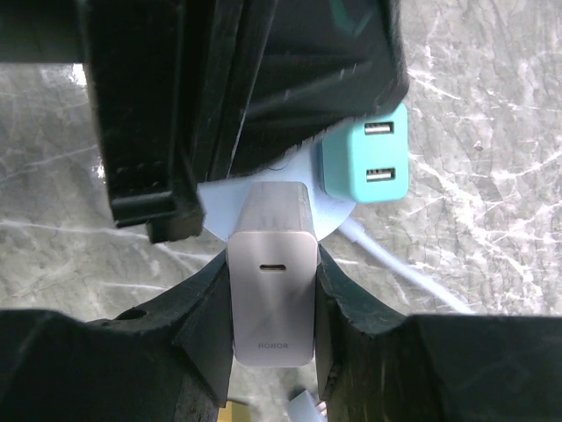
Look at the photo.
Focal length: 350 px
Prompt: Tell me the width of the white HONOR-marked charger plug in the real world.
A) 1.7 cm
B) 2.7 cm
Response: B

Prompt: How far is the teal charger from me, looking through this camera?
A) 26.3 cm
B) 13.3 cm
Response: B

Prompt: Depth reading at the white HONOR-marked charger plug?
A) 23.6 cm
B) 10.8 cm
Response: B

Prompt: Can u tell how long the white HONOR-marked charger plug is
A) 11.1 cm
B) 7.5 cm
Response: B

